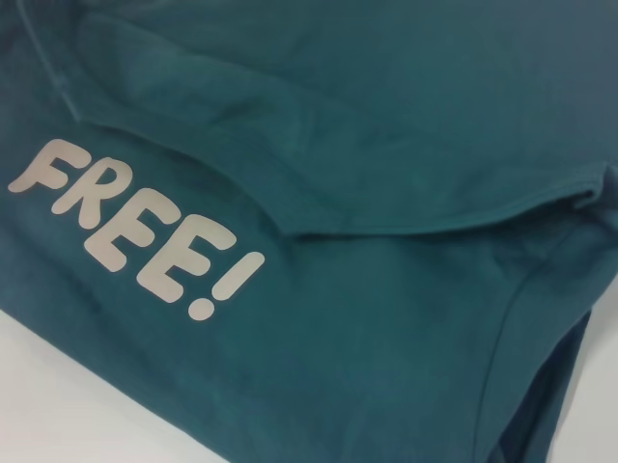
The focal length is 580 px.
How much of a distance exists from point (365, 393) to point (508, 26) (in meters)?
0.267

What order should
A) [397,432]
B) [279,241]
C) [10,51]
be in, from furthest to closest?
[10,51], [279,241], [397,432]

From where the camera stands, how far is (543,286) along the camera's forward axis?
0.923 ft

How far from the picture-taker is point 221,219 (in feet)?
1.125

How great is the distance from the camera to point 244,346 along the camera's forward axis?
29.8cm

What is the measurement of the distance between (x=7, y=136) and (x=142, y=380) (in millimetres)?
211

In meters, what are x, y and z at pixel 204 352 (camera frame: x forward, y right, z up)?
(0.300, -0.057, -0.061)

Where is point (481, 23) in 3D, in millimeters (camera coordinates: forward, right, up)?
(399, 112, 142)

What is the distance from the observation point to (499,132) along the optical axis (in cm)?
35.2

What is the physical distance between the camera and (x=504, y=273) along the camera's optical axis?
289mm

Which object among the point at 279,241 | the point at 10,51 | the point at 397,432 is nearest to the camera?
the point at 397,432

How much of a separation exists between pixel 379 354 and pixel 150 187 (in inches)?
6.98

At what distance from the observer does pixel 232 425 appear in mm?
278

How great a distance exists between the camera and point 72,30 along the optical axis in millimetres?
446

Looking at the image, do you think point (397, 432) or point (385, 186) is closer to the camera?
point (397, 432)

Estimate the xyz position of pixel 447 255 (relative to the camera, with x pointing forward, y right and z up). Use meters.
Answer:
(0.305, 0.069, -0.011)

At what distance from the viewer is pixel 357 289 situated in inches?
12.01

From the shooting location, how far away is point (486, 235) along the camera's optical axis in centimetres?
30.5

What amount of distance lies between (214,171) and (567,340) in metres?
0.218

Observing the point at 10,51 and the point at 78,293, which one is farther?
the point at 10,51

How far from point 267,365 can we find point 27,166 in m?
0.218

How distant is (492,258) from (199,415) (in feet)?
0.539
